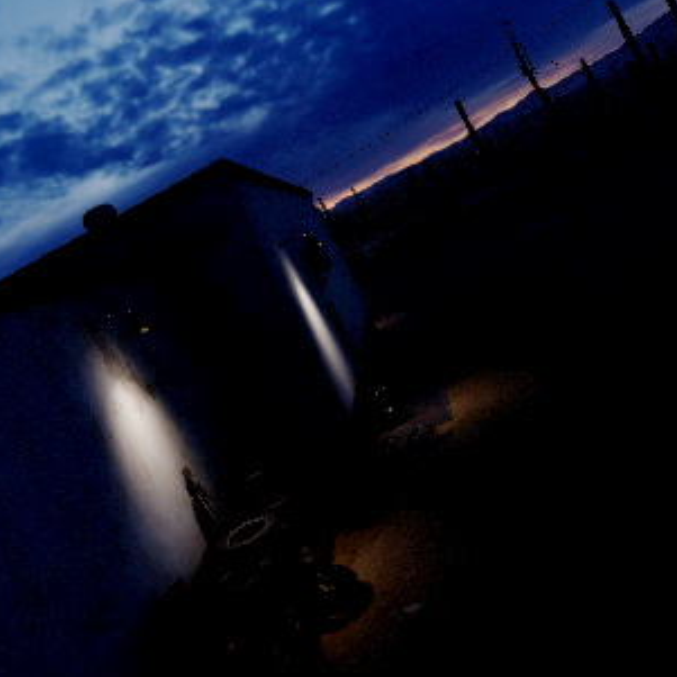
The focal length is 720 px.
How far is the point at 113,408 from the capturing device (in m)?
7.33

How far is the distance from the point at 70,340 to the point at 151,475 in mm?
1675

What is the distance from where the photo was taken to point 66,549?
5558mm

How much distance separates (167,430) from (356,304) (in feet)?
41.7

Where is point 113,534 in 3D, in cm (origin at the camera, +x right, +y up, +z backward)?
(-204, -174, -633)

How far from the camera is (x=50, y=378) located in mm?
6356

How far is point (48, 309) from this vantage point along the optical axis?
6849mm

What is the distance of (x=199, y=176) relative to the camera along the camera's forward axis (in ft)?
33.3

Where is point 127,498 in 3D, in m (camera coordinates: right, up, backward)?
(-2.08, -1.53, -6.83)

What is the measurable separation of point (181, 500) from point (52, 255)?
4.73 meters

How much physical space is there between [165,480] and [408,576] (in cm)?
267

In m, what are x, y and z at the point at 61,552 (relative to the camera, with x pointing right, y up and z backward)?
(-2.19, -1.67, -5.49)

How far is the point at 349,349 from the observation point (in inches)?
606

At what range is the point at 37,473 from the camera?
5582mm

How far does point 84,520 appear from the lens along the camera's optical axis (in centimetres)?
597

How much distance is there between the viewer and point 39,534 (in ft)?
17.4
